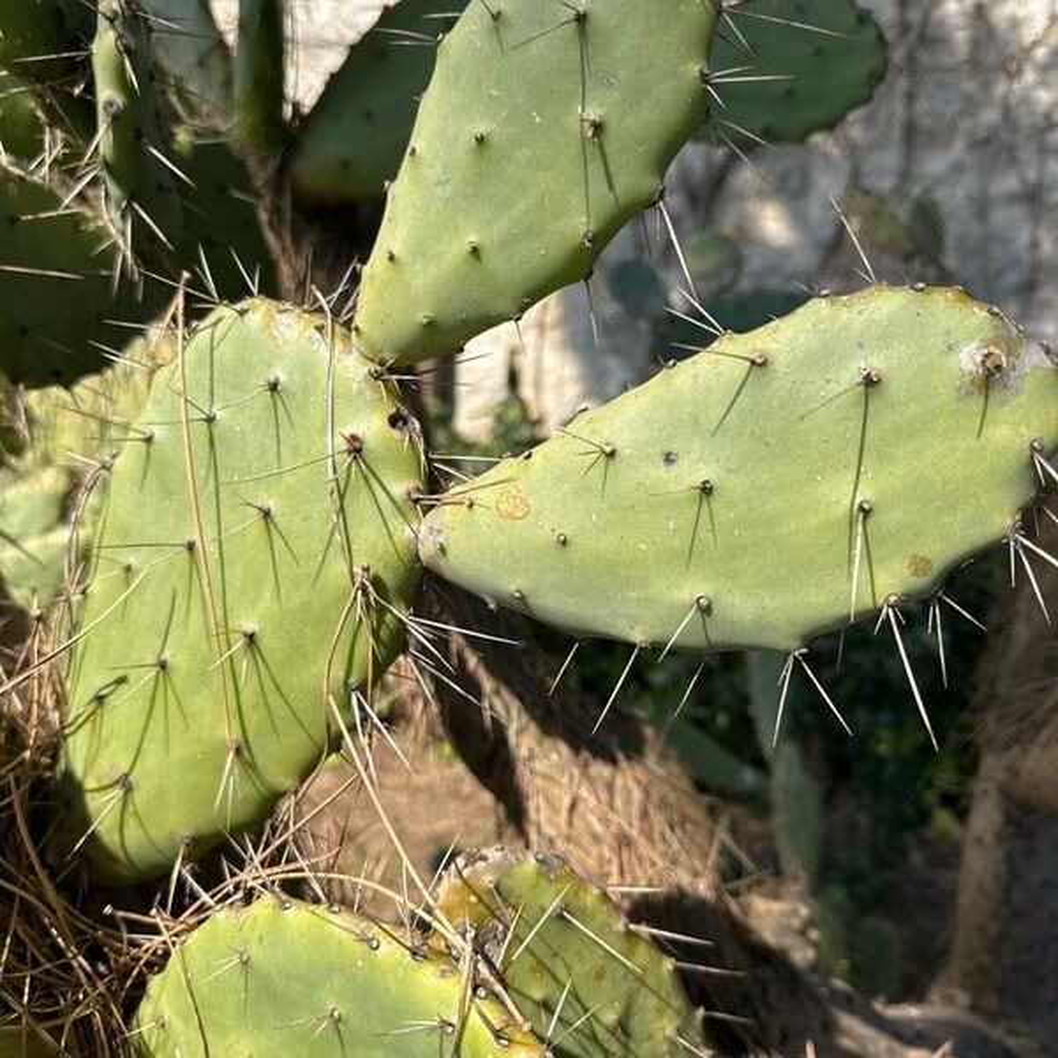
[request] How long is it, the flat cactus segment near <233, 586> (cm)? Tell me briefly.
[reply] Along its longest axis, the flat cactus segment near <233, 586> measures 27.0cm.
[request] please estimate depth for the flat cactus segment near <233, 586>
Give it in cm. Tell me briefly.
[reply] The z-distance from the camera to the flat cactus segment near <233, 586> is 97.2cm.
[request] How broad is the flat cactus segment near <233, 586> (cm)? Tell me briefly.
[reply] The real width of the flat cactus segment near <233, 586> is roughly 14.7cm.
